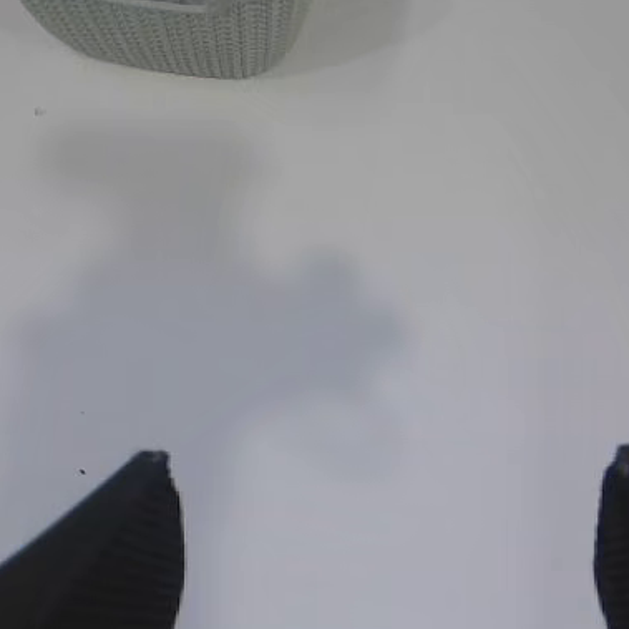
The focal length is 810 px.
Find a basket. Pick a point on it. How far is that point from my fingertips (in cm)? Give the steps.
Where the fingertips would meet: at (386, 472), depth ≈ 12.1 cm
Basket: at (160, 17), depth ≈ 35.7 cm
Forward = object depth − fingertip depth = 35.7 − 12.1 = 23.6 cm
Right of the fingertips ≈ -10.1 cm
Down from the fingertips ≈ -14.9 cm
Total distance = √(forward² + right² + down²) = √(23.6² + (-10.1)² + (-14.9)²) = 29.7 cm
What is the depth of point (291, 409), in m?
0.38
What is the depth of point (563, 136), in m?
0.44
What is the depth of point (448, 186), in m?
0.42
